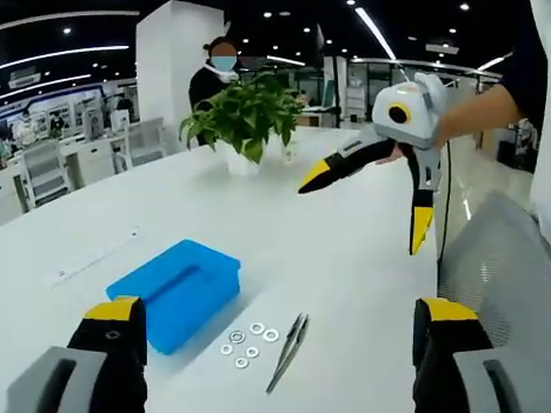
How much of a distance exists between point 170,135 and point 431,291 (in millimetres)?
3315

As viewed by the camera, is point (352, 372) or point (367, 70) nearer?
point (352, 372)

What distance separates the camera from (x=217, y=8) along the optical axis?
2.829m

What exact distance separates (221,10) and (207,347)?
4.236 metres

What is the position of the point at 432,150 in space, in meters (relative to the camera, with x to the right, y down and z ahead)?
(0.195, -0.067, 0.258)

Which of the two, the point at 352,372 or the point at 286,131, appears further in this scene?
the point at 286,131

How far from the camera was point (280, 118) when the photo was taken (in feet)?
2.361

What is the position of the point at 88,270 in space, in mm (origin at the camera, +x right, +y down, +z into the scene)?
(-362, 131, 372)

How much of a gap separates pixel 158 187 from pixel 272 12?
4221 millimetres

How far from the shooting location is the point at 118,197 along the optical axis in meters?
0.712

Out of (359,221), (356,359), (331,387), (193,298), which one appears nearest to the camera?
(331,387)

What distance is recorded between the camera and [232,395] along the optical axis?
0.201 m

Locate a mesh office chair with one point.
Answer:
[509,297]

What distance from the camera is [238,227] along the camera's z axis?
0.525m

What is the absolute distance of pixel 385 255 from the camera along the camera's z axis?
40.8 centimetres

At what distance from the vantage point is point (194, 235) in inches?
19.65

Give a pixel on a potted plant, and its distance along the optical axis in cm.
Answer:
[246,118], 66.4 cm

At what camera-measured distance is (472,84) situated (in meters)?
3.910

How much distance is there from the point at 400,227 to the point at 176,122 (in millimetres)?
3103
